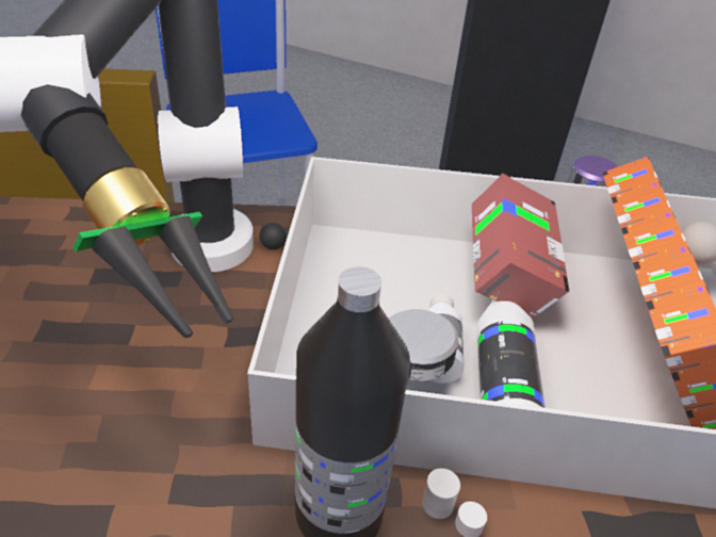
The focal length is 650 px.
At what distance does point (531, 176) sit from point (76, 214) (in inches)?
67.71

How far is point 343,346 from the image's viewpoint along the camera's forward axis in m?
0.46

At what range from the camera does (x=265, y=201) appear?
260.6cm

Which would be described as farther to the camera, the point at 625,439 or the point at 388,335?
the point at 625,439

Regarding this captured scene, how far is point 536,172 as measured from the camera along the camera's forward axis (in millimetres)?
2319

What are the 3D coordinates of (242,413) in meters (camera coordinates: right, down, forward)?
(-0.131, 0.164, 0.732)

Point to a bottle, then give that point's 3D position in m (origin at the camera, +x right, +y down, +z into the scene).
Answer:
(347, 411), at (-0.008, 0.104, 0.475)

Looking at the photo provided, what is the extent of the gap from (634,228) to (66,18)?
0.64 meters

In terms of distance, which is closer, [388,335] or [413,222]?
[388,335]

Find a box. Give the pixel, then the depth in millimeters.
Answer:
(518, 247), 786 millimeters

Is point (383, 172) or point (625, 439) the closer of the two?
point (625, 439)

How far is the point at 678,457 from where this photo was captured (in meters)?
0.64

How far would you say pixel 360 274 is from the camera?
454mm

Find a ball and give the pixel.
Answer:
(273, 236)

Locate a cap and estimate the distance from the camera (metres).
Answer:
(471, 519), 0.635 metres

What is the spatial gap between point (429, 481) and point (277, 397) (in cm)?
16.9

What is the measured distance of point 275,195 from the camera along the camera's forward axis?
264.4cm

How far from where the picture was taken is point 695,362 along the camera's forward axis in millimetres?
613

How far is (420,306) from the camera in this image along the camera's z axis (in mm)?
879

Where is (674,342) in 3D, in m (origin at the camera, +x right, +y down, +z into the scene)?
(0.292, 0.068, 0.616)

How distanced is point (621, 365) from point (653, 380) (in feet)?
0.13
